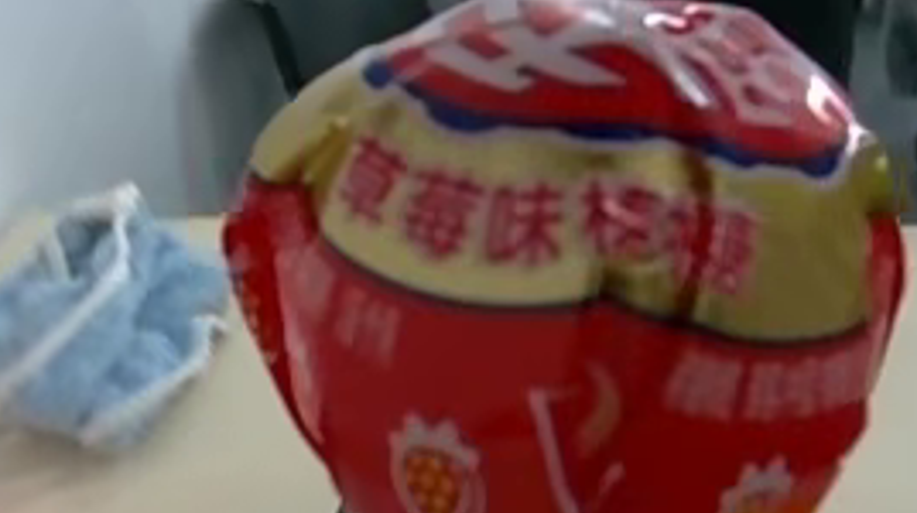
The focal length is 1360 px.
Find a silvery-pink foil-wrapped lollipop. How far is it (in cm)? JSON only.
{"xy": [562, 247], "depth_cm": 5.8}
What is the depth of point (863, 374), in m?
0.062
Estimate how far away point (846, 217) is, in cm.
6.1
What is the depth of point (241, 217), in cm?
6.9
